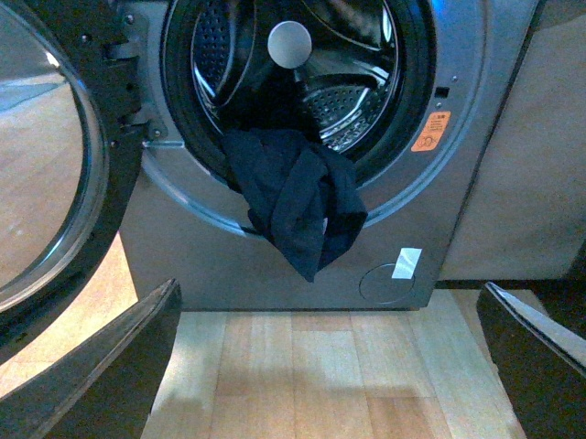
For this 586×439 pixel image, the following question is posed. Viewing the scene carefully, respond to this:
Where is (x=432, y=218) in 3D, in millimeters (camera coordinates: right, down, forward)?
(247, -12, 642)

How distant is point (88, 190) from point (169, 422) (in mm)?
408

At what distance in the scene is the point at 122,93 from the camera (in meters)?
0.45

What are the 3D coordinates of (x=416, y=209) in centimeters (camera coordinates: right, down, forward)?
(21.5, -2.6, 63.4)

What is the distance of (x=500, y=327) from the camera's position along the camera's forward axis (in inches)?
3.53

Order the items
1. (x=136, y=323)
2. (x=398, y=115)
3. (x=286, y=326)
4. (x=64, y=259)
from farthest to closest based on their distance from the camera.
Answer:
(x=286, y=326) → (x=398, y=115) → (x=64, y=259) → (x=136, y=323)

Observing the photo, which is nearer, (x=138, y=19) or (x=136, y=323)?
(x=136, y=323)

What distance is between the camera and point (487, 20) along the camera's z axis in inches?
18.24

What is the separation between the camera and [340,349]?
723 millimetres

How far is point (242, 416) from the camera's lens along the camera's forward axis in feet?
2.02

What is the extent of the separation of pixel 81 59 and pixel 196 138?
0.21 metres

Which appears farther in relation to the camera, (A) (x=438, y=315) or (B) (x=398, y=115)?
(A) (x=438, y=315)

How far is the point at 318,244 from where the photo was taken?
1.870 feet

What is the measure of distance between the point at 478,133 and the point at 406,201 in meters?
0.15

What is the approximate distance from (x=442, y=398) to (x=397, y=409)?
87 mm

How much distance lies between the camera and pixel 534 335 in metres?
0.08

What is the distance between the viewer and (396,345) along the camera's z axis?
0.74m
